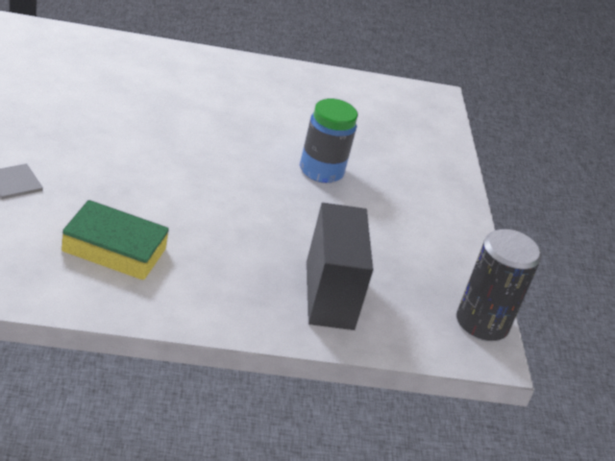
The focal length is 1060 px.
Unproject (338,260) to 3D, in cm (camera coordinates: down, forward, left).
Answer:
(3.3, 114.2, -3.4)

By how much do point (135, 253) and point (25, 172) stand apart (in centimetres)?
21.6

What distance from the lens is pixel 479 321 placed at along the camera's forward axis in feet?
3.964

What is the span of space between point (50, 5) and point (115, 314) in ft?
7.894

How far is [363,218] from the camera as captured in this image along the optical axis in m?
1.210

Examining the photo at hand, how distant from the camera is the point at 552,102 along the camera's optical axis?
347.9cm

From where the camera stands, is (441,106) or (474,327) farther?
(441,106)

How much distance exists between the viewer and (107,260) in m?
1.192

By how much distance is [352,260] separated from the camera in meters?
1.146

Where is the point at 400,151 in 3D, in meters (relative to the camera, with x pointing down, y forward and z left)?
(-0.113, 1.508, -0.132)

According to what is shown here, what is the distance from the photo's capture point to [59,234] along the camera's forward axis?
4.030 feet

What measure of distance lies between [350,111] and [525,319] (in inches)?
53.70

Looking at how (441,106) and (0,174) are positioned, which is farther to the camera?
(441,106)

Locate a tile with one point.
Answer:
(18, 181)

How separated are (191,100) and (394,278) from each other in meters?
0.425

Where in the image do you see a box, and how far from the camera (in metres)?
[338,266], 1.138 metres

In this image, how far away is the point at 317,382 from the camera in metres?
2.291

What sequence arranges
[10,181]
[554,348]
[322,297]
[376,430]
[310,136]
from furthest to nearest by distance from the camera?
[554,348], [376,430], [310,136], [10,181], [322,297]

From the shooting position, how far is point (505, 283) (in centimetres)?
116.8
